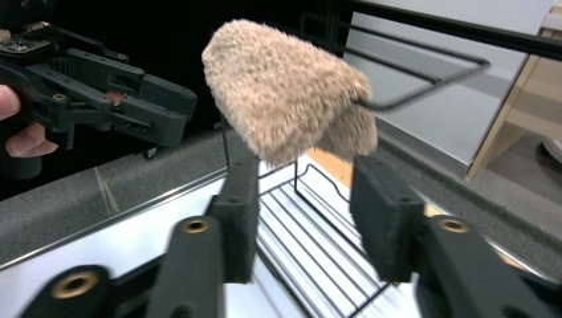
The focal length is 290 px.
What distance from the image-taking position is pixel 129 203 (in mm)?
1300

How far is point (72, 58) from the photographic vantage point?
0.19m

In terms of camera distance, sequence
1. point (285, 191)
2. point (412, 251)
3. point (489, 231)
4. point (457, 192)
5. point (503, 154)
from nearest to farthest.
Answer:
point (412, 251), point (285, 191), point (489, 231), point (457, 192), point (503, 154)

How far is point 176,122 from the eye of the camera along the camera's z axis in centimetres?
19.2

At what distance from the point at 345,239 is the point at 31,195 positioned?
157.1cm

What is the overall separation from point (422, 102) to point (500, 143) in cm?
39.6

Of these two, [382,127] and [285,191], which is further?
[382,127]

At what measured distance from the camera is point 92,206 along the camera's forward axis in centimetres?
128.5

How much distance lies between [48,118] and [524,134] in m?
2.05

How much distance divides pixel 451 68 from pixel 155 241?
4.339ft

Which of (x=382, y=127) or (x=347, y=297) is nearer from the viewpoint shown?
(x=347, y=297)

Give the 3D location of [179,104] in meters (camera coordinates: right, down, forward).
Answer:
(-0.073, -0.040, 0.210)

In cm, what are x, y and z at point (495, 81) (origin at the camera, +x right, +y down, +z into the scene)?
(83.3, -30.0, 110.9)

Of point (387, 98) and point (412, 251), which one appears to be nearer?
point (412, 251)

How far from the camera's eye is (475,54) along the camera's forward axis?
1.13m

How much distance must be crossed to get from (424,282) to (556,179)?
179.4 centimetres

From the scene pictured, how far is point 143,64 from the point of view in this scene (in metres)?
1.21

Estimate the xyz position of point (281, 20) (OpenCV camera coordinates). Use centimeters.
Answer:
(0.6, -67.8, 140.8)

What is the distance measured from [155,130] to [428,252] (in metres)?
0.18

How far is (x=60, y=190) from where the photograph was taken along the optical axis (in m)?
1.36

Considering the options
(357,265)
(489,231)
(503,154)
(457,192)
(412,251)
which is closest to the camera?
(412,251)

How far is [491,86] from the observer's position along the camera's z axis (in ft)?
3.69

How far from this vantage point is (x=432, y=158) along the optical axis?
1449 millimetres
